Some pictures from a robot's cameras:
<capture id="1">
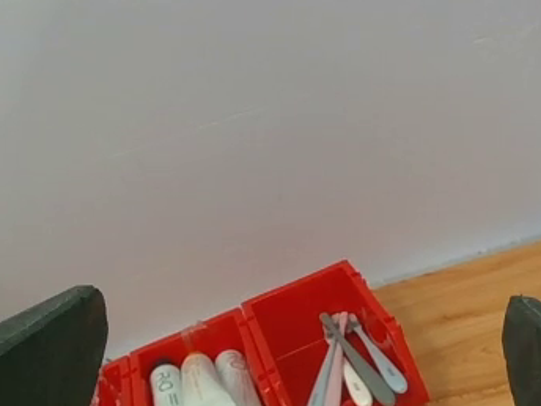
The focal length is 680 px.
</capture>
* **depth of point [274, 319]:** 696 millimetres
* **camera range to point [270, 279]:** 808 millimetres
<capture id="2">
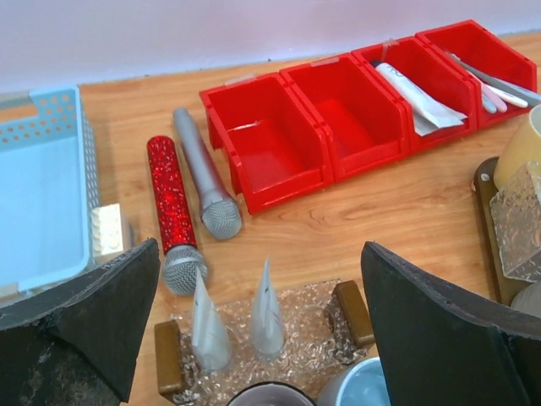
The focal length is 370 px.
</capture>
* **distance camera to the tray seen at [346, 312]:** 329 millimetres
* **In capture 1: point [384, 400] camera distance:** 545 millimetres
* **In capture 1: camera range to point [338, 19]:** 680 millimetres
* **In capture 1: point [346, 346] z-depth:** 636 millimetres
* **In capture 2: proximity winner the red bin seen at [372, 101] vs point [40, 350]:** point [40, 350]
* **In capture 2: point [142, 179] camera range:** 509 millimetres
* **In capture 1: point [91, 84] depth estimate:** 711 millimetres
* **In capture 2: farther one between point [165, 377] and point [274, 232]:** point [274, 232]
